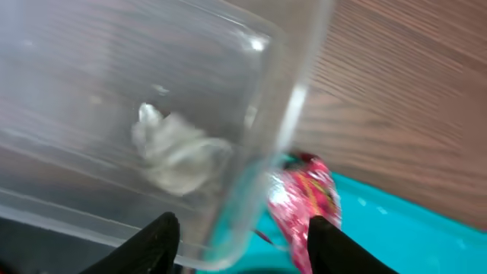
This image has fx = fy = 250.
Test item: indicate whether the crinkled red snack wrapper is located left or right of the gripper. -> right
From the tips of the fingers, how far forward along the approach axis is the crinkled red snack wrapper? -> 11.8 cm
